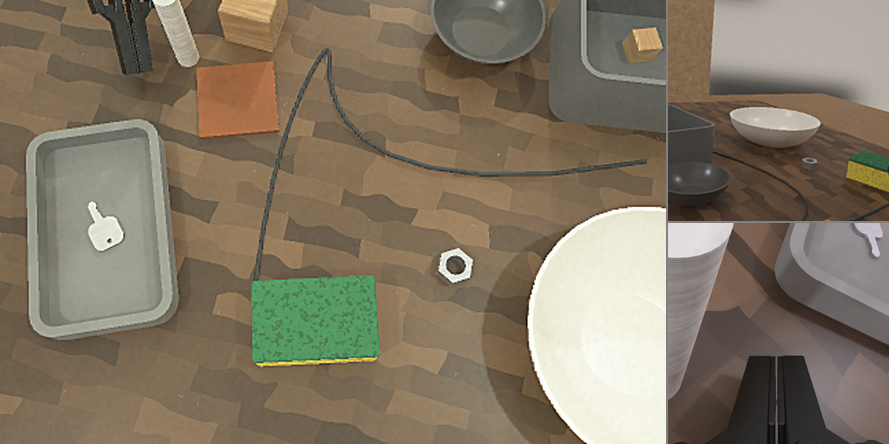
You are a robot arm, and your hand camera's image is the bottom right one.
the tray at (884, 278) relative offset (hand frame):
Right 2.9 inches, up 1.0 inches and forward 3.5 inches.
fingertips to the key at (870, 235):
5.5 inches.
